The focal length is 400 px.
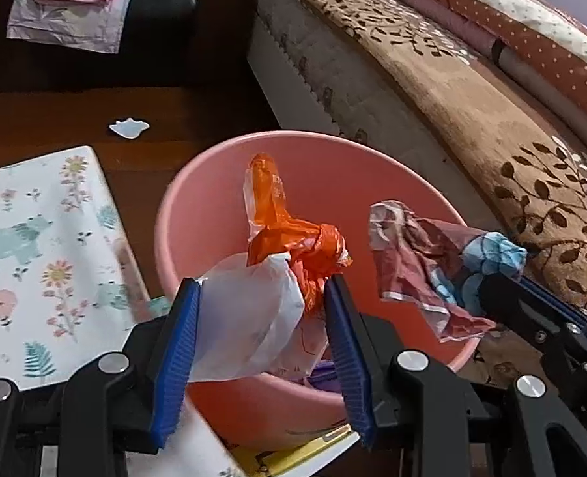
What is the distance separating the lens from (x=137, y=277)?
243 mm

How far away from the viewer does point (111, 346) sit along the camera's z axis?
0.658 ft

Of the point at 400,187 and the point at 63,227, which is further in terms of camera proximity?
the point at 400,187

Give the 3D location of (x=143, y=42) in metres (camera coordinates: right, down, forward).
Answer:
(-0.458, -0.595, 1.065)

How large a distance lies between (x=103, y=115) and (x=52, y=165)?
3.116 feet

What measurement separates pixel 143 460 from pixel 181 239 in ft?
0.452

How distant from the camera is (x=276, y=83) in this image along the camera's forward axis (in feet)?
3.458

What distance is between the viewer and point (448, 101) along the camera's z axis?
51.2 centimetres

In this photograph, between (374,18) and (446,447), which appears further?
(374,18)

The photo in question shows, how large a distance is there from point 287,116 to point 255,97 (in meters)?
0.370

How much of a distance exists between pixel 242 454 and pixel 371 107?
0.564 m

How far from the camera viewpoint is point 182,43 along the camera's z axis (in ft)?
3.667

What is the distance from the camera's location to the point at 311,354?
0.418ft

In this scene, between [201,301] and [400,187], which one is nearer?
[201,301]

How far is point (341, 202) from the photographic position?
0.347 m

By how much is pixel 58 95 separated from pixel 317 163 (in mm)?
1166

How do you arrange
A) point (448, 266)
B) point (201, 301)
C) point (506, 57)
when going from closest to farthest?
point (201, 301), point (448, 266), point (506, 57)

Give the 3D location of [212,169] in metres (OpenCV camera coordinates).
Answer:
(-0.057, -0.048, 0.279)

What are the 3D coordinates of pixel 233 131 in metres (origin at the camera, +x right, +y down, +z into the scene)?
(-0.178, -0.317, 1.162)

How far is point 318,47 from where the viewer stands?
80.7 cm

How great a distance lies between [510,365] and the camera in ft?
1.393

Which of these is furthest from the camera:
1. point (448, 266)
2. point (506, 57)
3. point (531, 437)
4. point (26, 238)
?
point (506, 57)

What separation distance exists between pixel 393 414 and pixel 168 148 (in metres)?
1.086
